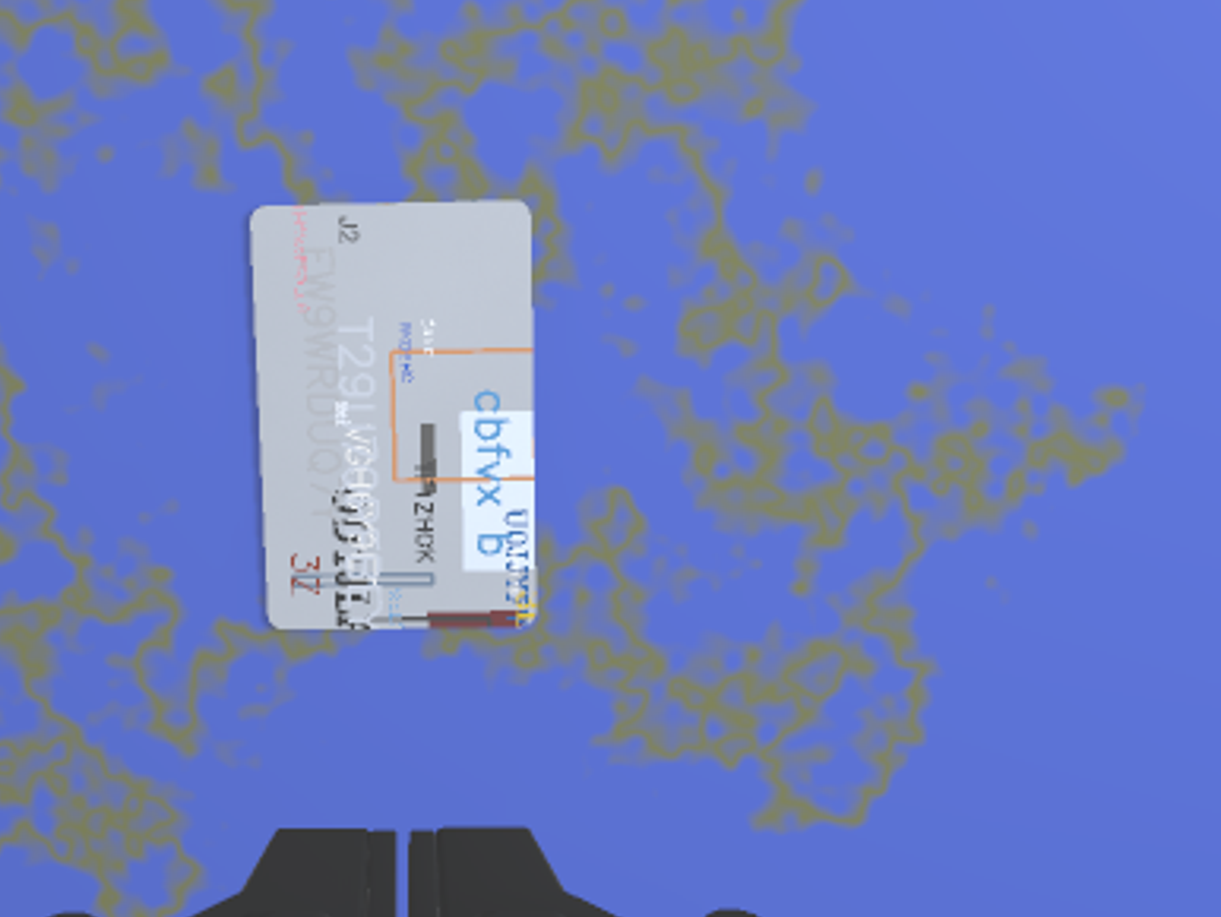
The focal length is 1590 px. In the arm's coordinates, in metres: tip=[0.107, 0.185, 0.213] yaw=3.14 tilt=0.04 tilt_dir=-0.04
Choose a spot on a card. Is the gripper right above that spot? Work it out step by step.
Card: at (396, 412)
Where the gripper would land: (447, 395)
Gap right in the image: about -0.010 m
Gap up in the image: about -0.003 m
Image right, in the arm's axes = (cos(yaw), sin(yaw)) = (cos(3.14), sin(3.14)) = (-1.000, 0.002)
Image up, in the arm's axes = (-sin(yaw), cos(yaw)) = (-0.002, -1.000)
Move = gap right * image right + gap up * image up = -0.010 * (-1.000, 0.002) + (-0.003) * (-0.002, -1.000) = (0.010, 0.003) m
Target = tip + move = (0.107, 0.185) + (0.010, 0.003) = (0.117, 0.188) m
Length of the move = sqrt(0.010^2 + 0.003^2) = 0.010 m
Lined up (within 0.02 m)? 0.010 < 0.02, so yes
